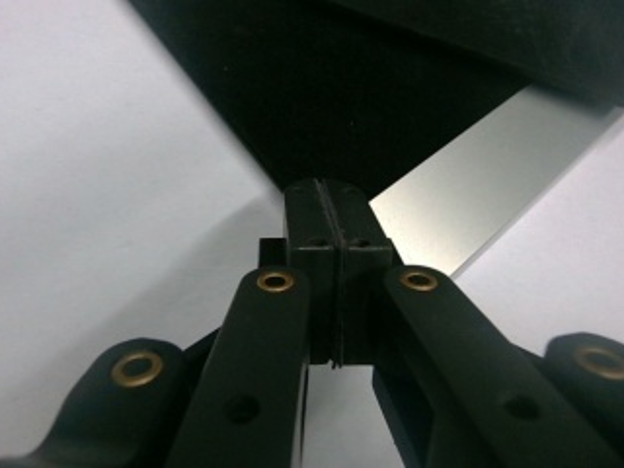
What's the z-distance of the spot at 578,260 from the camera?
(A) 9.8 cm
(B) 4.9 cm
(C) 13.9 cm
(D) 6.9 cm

(C) 13.9 cm

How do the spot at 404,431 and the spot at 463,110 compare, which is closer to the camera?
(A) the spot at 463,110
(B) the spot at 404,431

(B) the spot at 404,431

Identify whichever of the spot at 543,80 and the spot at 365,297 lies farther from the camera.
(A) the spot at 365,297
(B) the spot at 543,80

(B) the spot at 543,80

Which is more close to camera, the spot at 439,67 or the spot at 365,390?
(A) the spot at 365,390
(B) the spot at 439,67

(A) the spot at 365,390

